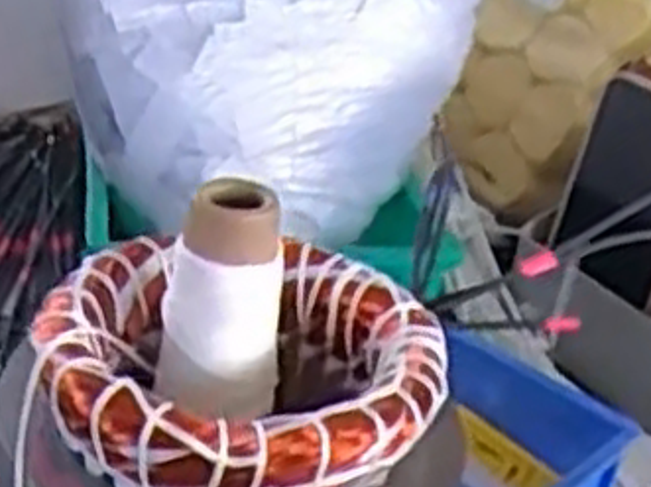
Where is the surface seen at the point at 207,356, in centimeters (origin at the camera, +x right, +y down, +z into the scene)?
(-3.8, 3.7, 42.2)

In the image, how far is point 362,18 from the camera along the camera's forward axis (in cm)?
65.4

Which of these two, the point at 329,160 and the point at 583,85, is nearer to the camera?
the point at 329,160

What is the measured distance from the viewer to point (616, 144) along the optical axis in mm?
649

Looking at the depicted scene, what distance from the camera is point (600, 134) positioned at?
0.654m

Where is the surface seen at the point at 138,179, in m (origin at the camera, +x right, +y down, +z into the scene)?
(-0.091, -0.031, 0.624)

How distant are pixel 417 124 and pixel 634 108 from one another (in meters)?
0.109

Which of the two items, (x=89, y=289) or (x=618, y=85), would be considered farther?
(x=618, y=85)

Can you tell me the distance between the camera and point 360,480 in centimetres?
39.3

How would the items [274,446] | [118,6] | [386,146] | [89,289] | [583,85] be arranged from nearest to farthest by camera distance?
1. [274,446]
2. [89,289]
3. [118,6]
4. [386,146]
5. [583,85]

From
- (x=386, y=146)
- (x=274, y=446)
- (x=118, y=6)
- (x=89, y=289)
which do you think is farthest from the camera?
(x=386, y=146)

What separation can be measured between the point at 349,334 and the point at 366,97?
8.85 inches

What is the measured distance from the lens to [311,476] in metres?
0.373

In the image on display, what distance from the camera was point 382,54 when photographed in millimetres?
661

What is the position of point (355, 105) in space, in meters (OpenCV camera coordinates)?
(0.015, -0.071, 0.654)

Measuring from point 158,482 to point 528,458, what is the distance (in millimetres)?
245

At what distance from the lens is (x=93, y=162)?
2.117 feet

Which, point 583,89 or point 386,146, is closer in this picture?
point 386,146

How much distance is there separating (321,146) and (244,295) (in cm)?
24.2

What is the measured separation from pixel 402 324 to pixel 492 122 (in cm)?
35.9

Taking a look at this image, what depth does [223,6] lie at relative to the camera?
622 millimetres

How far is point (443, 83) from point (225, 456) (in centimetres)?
36.7

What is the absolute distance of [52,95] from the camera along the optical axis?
0.780 metres
